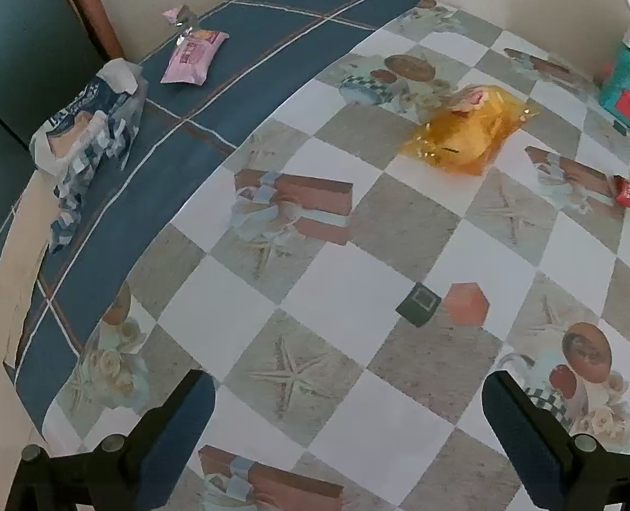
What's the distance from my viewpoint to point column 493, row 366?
174 millimeters

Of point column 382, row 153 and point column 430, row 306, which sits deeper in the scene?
point column 382, row 153

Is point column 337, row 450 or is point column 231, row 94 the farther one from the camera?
point column 231, row 94

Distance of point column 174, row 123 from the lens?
289 millimeters

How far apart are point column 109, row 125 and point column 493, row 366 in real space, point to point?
353 millimeters

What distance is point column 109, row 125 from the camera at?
239 millimeters

